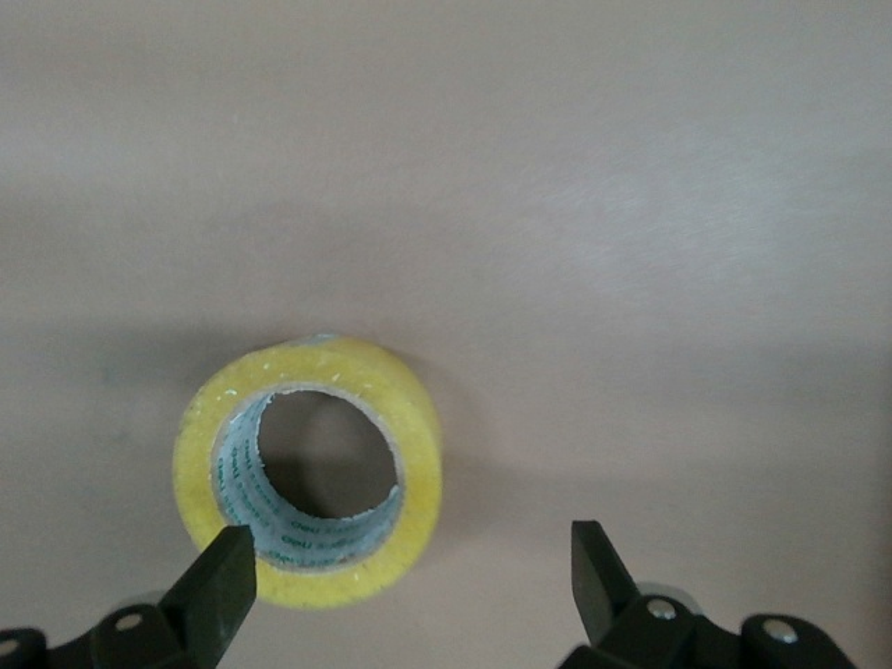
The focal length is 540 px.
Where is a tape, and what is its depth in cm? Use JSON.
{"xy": [317, 563], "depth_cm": 23.0}
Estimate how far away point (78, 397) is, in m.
0.26
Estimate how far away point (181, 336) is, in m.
0.26
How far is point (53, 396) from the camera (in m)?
0.26
